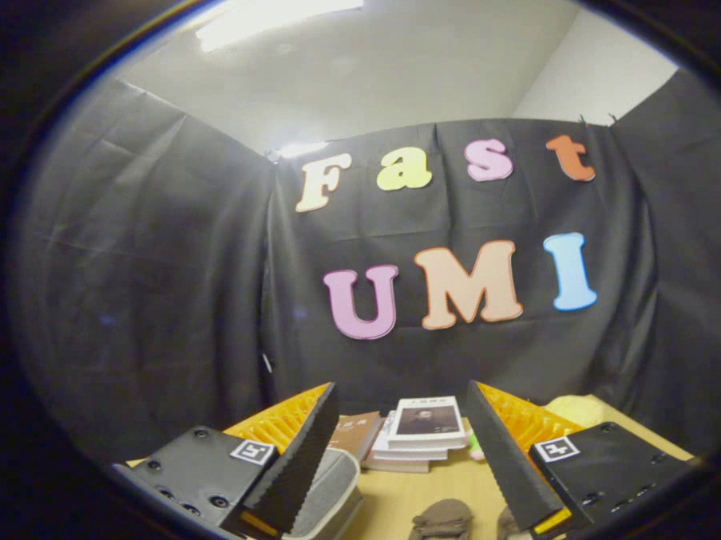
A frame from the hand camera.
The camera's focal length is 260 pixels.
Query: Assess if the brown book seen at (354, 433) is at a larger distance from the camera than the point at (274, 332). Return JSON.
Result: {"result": false}
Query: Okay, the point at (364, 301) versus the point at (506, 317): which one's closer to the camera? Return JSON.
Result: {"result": "point at (506, 317)"}
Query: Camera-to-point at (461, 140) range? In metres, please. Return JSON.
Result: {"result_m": 0.966}
